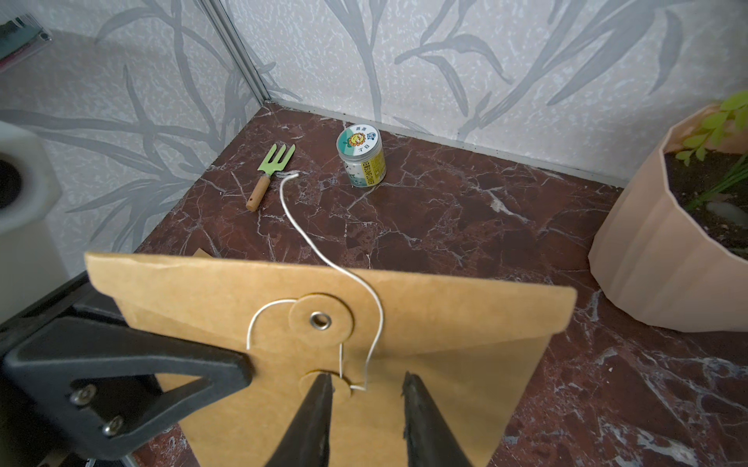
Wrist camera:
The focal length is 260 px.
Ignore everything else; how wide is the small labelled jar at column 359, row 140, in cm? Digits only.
7.9

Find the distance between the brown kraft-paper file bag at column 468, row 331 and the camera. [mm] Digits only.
95

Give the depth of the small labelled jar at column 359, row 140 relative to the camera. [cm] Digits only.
48.6

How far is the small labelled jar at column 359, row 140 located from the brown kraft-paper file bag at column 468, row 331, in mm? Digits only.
440

